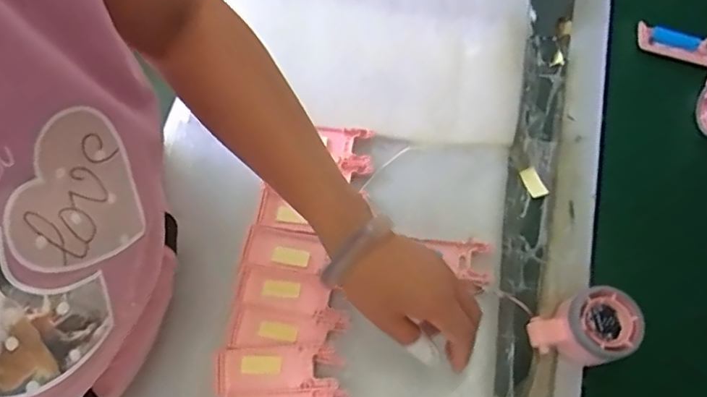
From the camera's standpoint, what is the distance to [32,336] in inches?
8.99

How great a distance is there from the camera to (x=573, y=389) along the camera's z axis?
1.481ft

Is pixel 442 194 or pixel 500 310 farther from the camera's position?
pixel 442 194

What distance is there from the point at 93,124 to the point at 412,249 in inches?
8.99

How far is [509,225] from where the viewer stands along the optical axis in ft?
1.725

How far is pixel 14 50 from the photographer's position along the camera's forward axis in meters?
0.219

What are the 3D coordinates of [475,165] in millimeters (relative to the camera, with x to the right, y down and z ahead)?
(121, -32, 535)

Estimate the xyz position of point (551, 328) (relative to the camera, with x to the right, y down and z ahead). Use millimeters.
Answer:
(162, 107, 434)

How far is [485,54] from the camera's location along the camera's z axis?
0.590 metres

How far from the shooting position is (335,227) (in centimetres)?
38.9

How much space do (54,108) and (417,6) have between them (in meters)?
0.484

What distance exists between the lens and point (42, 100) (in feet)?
0.769

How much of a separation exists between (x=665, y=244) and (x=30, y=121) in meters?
0.635

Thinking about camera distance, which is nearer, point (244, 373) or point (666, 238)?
point (244, 373)

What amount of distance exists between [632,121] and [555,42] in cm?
13.5

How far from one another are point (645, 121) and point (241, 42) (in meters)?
0.479

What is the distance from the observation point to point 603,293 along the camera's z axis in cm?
43.6

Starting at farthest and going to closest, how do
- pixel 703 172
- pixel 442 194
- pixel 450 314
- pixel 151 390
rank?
pixel 703 172, pixel 442 194, pixel 151 390, pixel 450 314

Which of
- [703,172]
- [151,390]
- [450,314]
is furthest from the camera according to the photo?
[703,172]

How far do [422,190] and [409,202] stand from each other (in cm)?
1.7

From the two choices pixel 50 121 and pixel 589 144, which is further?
pixel 589 144

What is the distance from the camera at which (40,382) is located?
8.88 inches

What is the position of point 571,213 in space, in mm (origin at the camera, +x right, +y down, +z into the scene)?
(210, 16, 519)
